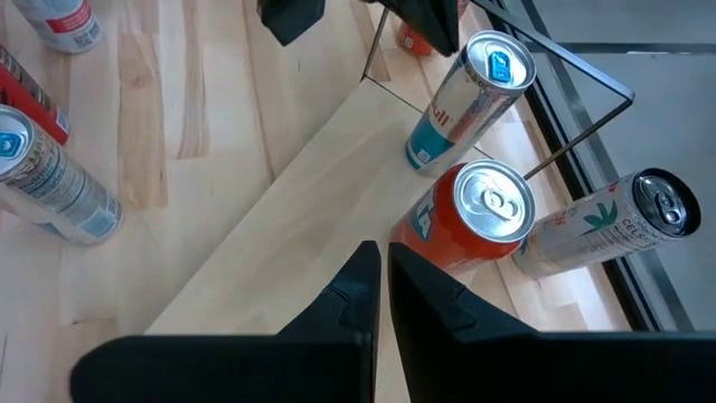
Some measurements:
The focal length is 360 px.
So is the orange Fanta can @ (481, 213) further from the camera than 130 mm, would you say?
yep
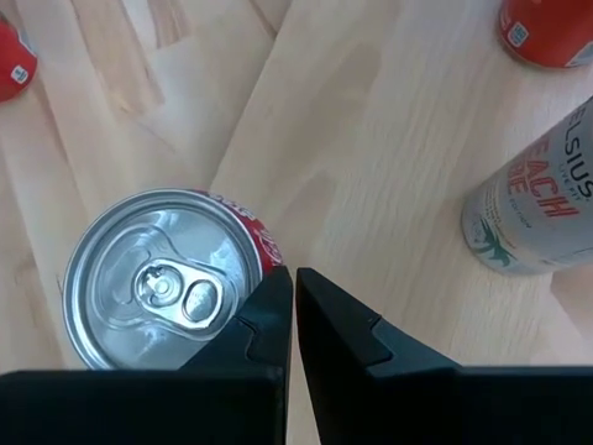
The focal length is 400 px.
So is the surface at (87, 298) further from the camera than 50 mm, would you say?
yep
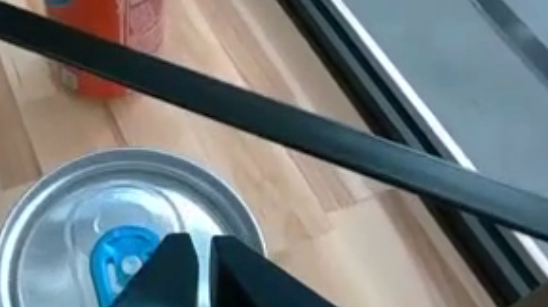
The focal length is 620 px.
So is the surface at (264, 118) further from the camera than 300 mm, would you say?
nope
